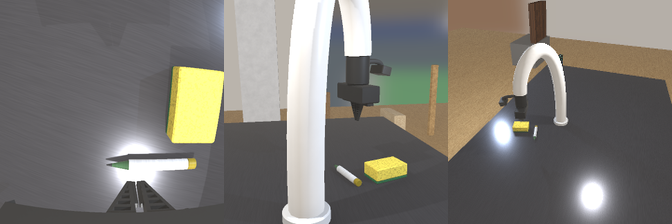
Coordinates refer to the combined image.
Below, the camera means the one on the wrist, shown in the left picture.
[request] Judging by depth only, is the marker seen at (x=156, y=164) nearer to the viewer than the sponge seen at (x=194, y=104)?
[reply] no
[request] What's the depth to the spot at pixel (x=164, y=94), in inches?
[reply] about 9.7 inches
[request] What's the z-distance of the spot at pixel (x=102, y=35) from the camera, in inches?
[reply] about 9.1 inches
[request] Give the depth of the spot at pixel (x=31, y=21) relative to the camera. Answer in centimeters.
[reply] about 22.8 centimeters
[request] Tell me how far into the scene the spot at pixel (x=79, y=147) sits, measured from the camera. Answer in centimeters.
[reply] about 26.8 centimeters
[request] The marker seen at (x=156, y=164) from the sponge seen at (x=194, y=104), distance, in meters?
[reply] about 0.098 meters
